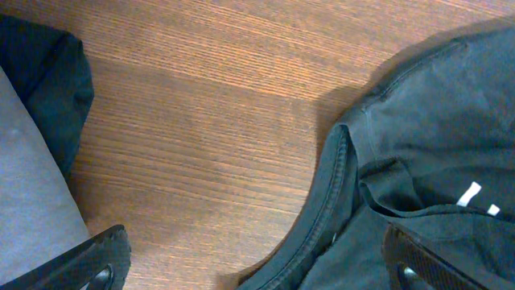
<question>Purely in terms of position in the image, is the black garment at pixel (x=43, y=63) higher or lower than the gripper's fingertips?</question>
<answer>Higher.</answer>
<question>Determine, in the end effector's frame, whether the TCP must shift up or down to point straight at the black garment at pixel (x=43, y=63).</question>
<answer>Up.</answer>
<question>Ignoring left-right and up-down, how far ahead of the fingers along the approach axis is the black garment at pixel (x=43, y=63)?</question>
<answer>10.4 centimeters.</answer>
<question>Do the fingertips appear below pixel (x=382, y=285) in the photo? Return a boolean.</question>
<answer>False.</answer>
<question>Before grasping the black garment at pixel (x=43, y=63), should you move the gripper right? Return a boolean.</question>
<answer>False</answer>
